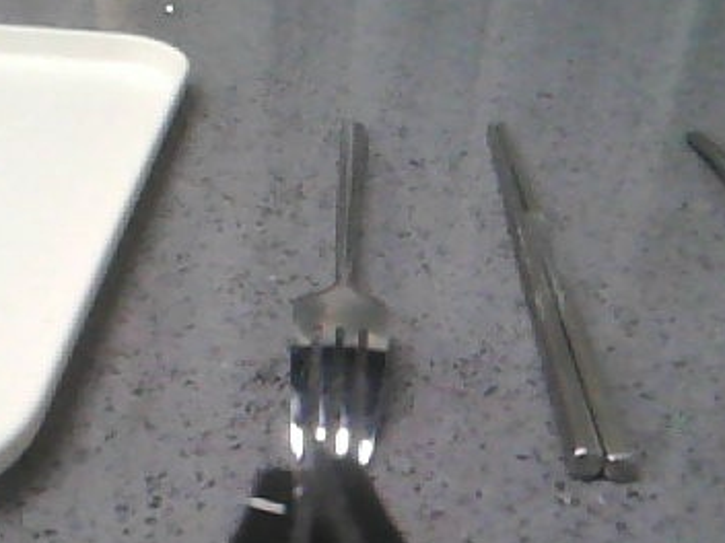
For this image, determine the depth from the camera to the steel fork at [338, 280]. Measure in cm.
About 28.2 centimeters.
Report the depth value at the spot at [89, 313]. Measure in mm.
About 262 millimeters.
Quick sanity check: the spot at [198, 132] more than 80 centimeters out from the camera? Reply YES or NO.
NO.
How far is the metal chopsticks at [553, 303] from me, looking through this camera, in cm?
About 27.8 centimeters.
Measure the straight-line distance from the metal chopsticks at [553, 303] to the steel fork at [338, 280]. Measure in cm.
About 5.8 centimeters.
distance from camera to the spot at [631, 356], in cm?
About 26.5 centimeters.
